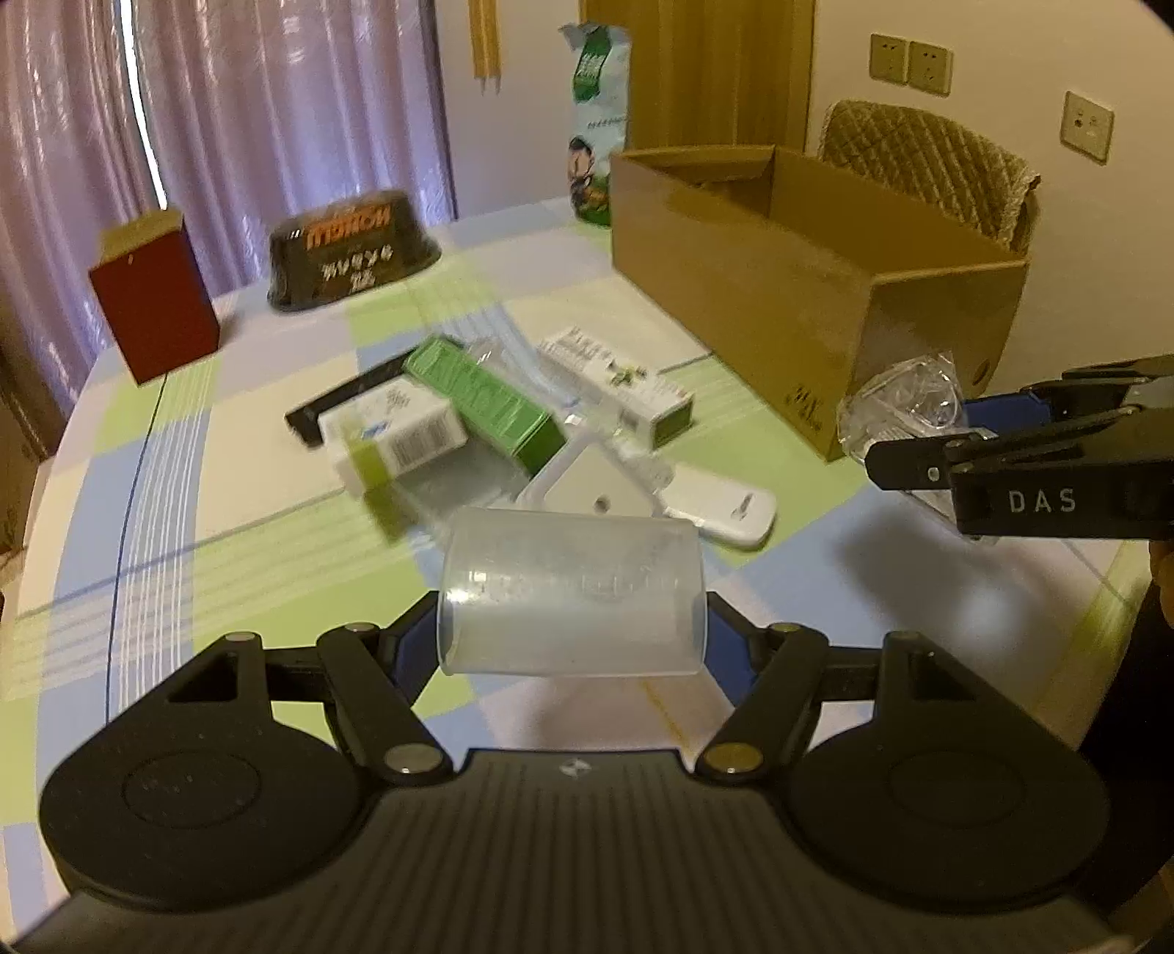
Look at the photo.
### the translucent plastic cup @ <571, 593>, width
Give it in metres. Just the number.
0.046

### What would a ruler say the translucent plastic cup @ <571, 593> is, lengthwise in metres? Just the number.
0.069

